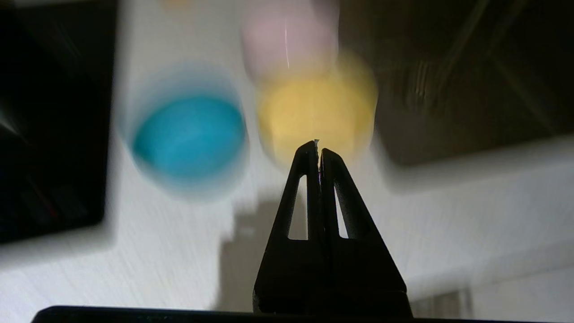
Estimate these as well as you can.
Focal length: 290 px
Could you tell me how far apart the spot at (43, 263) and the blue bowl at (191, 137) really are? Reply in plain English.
The blue bowl at (191, 137) lies at a distance from the spot at (43, 263) of about 19 cm.
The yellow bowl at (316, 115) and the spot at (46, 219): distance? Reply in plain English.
The distance separating the yellow bowl at (316, 115) and the spot at (46, 219) is roughly 31 cm.
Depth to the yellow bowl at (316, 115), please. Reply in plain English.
The distance from the camera to the yellow bowl at (316, 115) comes out to 35 cm.
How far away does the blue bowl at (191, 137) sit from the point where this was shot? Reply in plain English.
Judging by eye, the blue bowl at (191, 137) is 35 cm from the camera.
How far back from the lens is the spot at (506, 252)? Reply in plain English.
The photo places the spot at (506, 252) at a depth of 29 cm.
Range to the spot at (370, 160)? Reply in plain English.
The spot at (370, 160) sits 34 cm from the camera.
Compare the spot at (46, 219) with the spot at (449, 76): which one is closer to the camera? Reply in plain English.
For the spot at (46, 219) versus the spot at (449, 76), closer to the camera is the spot at (46, 219).
